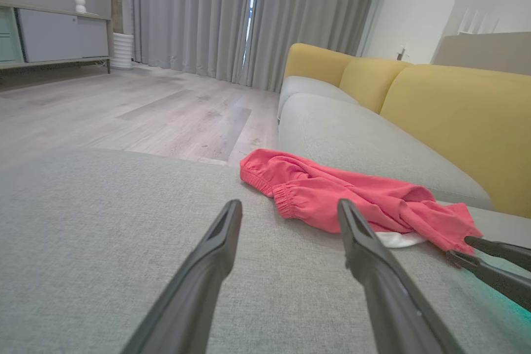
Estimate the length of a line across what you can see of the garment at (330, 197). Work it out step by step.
Actual size ≈ 30.6 cm
Edges: (240, 176), (481, 234)
Size in the image = √((481 - 240)² + (234 - 176)²) = 248 px
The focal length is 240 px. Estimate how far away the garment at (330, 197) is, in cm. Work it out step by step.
Depth = focal length · actual size / size in the image = 240 · 30.6 / 248 = 29.6 cm
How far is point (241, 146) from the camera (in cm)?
141.2
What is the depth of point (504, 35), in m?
1.099
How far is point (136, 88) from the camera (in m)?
2.039
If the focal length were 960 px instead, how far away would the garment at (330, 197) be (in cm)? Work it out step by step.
Depth = focal length · actual size / size in the image = 960 · 30.6 / 248 = 118.5 cm
